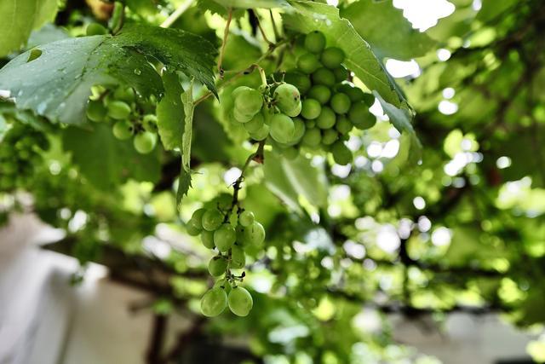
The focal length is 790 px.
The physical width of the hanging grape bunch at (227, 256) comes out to 4.6 centimetres.
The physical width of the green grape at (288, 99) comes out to 1.6 centimetres.
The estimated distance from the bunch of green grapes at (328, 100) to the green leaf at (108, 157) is 27.8 centimetres.
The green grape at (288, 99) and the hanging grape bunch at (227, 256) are 10.7 centimetres apart.
